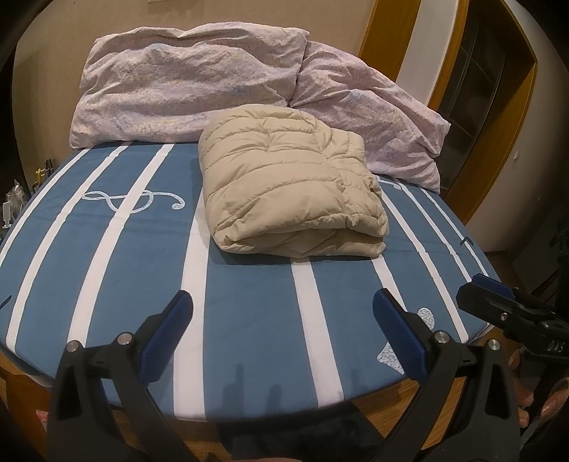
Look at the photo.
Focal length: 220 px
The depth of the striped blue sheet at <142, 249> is 23.6 cm.
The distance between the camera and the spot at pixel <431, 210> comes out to 53.5 cm.
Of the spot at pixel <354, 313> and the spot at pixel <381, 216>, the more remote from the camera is the spot at pixel <381, 216>.
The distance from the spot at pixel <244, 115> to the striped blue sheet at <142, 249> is 27.4 cm.
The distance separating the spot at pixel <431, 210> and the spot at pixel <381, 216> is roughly 36.3 cm.
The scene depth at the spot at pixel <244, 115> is 34.2 cm.
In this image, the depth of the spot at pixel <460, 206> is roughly 131.8 cm.
